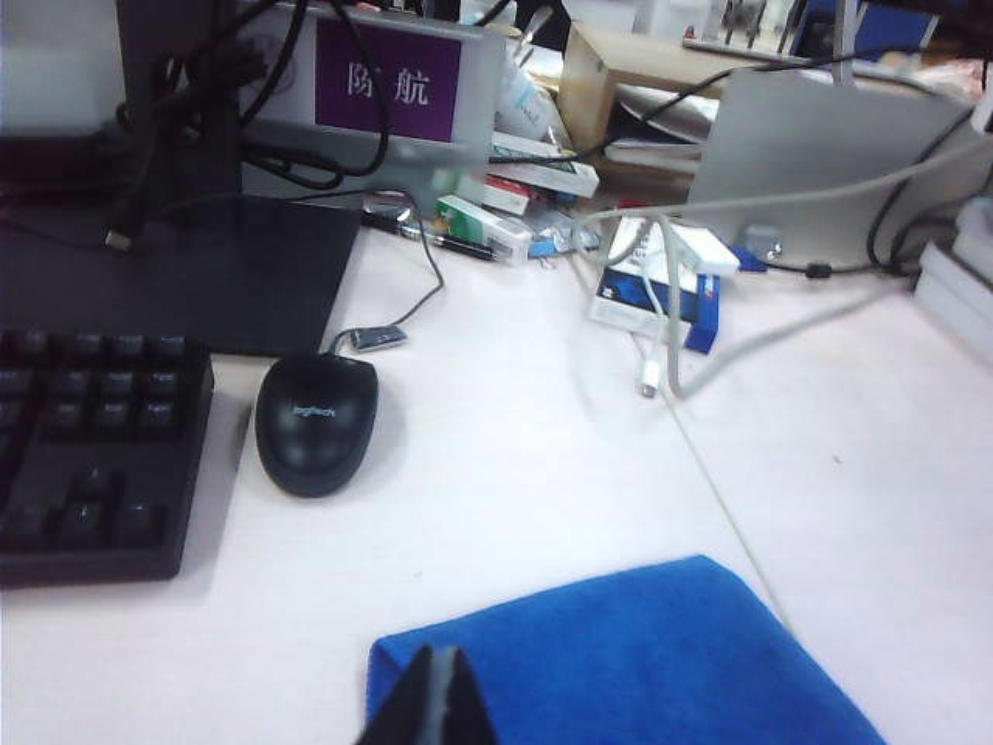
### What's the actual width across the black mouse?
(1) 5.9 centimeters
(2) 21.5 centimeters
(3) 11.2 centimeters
1

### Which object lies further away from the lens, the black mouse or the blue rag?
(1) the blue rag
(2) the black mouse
2

